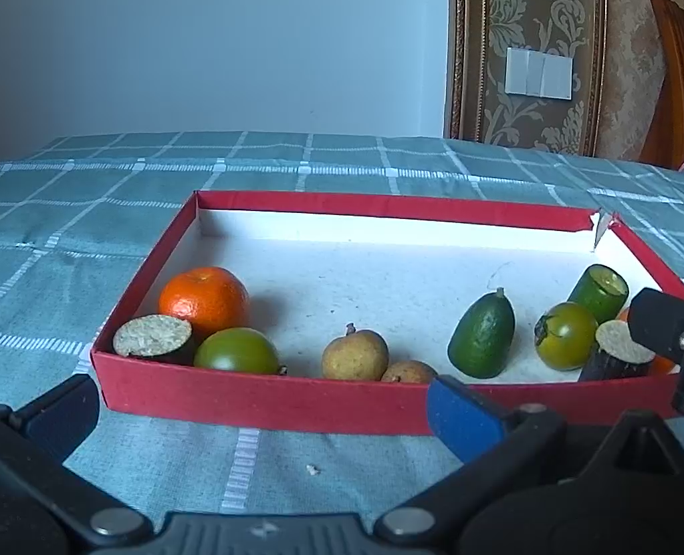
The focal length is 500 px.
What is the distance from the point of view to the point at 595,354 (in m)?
0.208

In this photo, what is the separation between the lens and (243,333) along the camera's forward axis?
19.8cm

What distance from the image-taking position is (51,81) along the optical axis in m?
0.709

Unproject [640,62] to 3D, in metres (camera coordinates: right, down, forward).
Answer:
(0.770, -0.512, 0.994)

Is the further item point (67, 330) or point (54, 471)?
point (67, 330)

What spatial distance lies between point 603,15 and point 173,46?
2.889 ft

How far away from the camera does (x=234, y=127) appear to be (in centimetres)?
83.8

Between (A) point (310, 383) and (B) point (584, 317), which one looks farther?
(B) point (584, 317)

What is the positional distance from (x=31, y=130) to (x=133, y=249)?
2.032ft

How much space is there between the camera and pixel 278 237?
0.346 metres

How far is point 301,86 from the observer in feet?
2.733

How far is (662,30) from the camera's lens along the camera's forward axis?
0.929 metres

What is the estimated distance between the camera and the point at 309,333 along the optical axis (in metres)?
0.254

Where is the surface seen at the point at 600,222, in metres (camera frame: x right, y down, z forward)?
(0.205, -0.040, 0.353)

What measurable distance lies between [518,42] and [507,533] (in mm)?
962

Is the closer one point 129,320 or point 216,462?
point 216,462

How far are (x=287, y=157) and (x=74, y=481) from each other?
0.509m

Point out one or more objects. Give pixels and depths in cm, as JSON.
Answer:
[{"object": "green tomato", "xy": [239, 350], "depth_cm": 19.1}, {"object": "avocado", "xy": [483, 334], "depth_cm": 22.6}, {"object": "shallow red box", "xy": [252, 403], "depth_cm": 18.6}]
